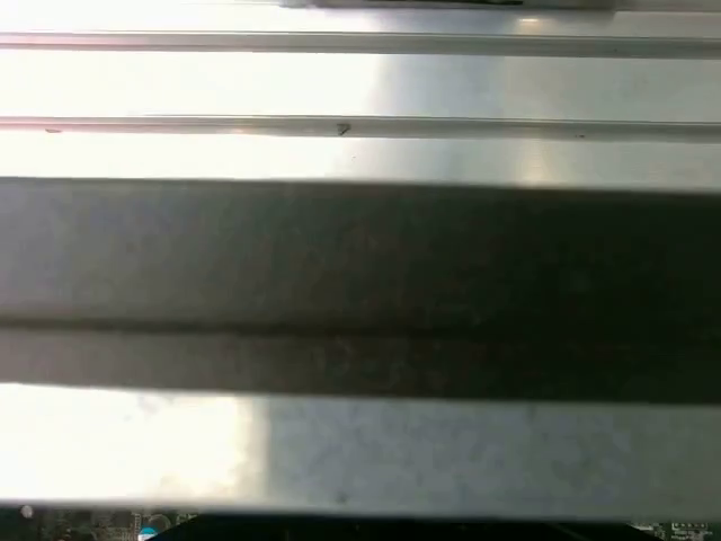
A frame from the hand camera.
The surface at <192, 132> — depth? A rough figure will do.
The surface at <192, 132> sits about 208 mm away.
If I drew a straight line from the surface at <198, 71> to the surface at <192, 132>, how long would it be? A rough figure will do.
Around 29 mm.
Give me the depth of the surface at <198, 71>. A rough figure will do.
Its depth is about 208 mm.
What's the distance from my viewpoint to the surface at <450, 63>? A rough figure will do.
209 mm.
